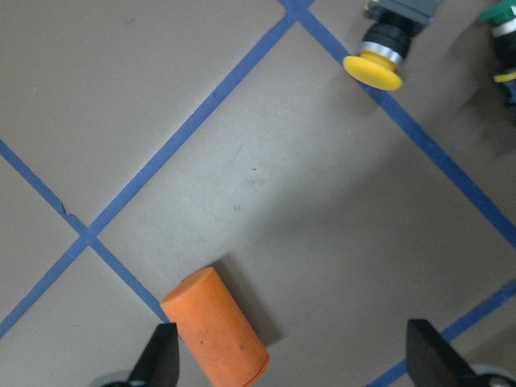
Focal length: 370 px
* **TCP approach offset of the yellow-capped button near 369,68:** 7.4 cm
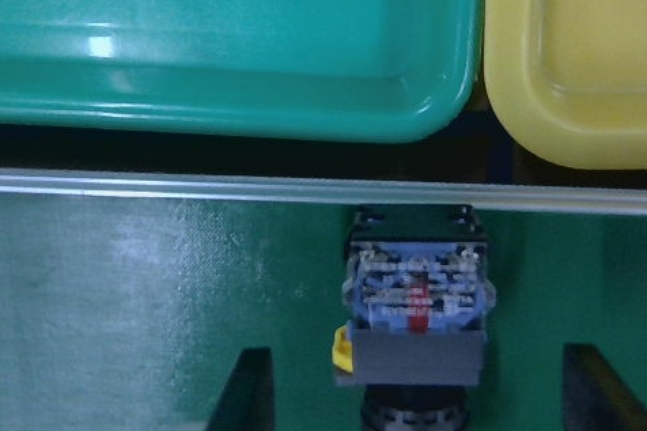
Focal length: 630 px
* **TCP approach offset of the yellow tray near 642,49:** 8.3 cm
